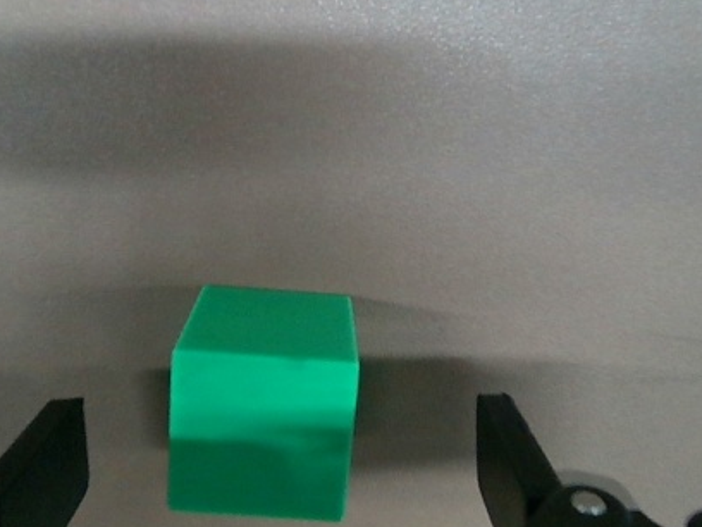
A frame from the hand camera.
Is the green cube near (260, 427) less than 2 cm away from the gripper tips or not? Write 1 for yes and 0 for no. 0
